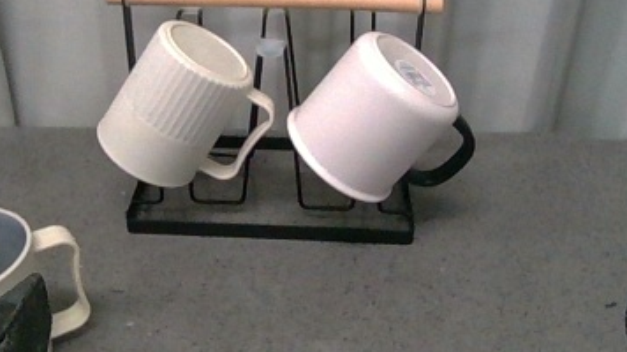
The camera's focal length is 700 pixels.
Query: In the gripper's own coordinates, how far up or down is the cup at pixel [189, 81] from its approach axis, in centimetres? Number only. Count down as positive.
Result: 13.4
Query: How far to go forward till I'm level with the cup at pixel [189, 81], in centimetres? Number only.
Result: 34.6
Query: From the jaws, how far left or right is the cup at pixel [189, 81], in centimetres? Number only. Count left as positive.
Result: 6.1
